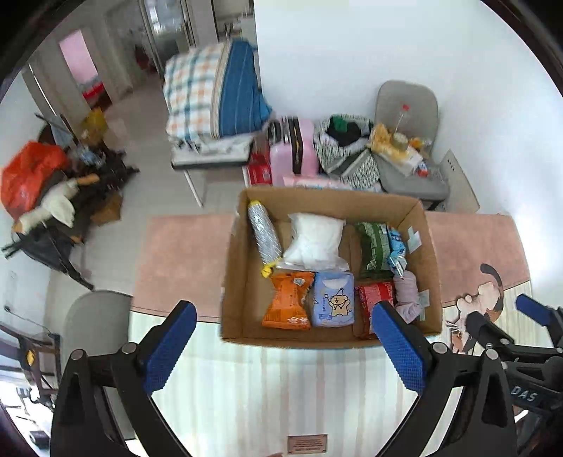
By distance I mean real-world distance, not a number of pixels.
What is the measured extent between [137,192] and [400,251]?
1765 mm

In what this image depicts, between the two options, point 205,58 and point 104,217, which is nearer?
point 205,58

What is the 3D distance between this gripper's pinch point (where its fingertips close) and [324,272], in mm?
252

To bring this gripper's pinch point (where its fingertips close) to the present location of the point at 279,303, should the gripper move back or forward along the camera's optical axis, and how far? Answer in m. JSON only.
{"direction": "forward", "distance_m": 0.209}

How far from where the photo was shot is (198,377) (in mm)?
321

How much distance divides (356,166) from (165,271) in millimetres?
875

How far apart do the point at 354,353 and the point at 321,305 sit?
0.120 m

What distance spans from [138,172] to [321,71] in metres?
1.605

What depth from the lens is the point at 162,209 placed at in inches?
52.62

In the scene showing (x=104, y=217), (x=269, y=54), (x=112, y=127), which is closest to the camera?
(x=269, y=54)

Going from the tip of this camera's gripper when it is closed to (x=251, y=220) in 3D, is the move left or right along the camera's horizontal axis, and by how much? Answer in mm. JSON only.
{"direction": "left", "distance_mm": 53}

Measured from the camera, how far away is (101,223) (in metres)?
1.298

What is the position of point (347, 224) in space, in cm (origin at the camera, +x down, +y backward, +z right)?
(-2.3, -43.7, 13.6)

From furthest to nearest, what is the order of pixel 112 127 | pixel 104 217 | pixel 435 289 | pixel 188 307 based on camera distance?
1. pixel 112 127
2. pixel 104 217
3. pixel 435 289
4. pixel 188 307

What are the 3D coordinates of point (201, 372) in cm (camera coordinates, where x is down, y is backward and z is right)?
(25.6, -32.6, -14.9)

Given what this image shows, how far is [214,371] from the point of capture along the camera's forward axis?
0.329 meters

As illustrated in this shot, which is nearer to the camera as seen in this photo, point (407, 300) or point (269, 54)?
point (407, 300)

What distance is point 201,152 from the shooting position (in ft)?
2.962

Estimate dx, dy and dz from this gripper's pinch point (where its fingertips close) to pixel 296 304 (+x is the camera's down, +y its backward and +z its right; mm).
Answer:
(76, -207, 24)

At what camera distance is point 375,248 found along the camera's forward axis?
0.365 m

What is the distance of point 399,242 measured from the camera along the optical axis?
38.5cm

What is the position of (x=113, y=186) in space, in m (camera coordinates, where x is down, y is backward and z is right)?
(-0.380, -1.295, -1.314)

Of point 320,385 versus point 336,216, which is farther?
point 336,216

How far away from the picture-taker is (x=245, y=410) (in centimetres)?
29.4

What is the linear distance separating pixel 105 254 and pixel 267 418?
1569 millimetres

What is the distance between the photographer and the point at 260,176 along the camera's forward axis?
4.026 feet

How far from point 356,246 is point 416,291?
0.491ft
